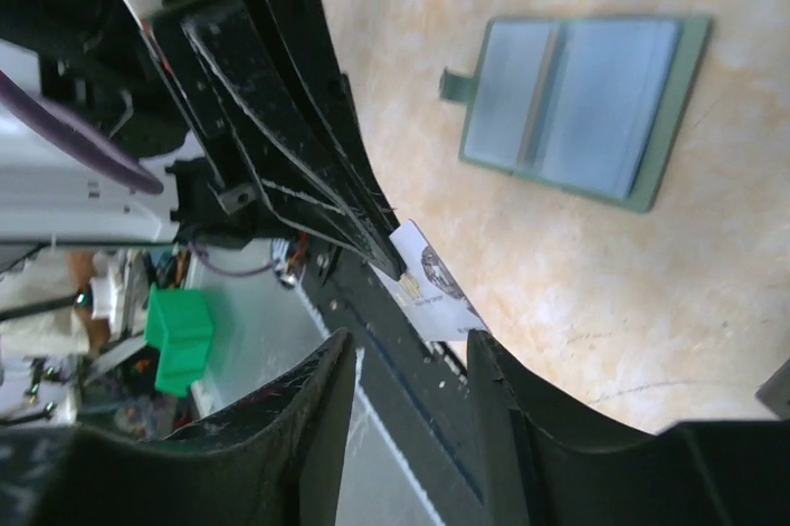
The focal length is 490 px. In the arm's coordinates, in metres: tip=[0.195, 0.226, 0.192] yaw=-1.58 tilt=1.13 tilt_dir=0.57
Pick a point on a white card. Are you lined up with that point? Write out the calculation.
White card: at (434, 303)
Spot straight below the gripper: (661, 305)
Offset right in the image ≈ -0.033 m
Offset up in the image ≈ 0.007 m
Image right, in the arm's axes = (cos(yaw), sin(yaw)) = (cos(-1.58), sin(-1.58)) = (-0.009, -1.000)
Image up, in the arm's axes = (-sin(yaw), cos(yaw)) = (1.000, -0.009)
Move = offset right × image right + offset up × image up = -0.033 × (-0.009, -1.000) + 0.007 × (1.000, -0.009) = (0.007, 0.033) m
New position = tip + move = (0.195, 0.226) + (0.007, 0.033) = (0.202, 0.259) m
Length of the move = √(0.007² + 0.033²) = 0.034 m
Lined up (within 0.02 m)? 0.034 ≥ 0.02, so no
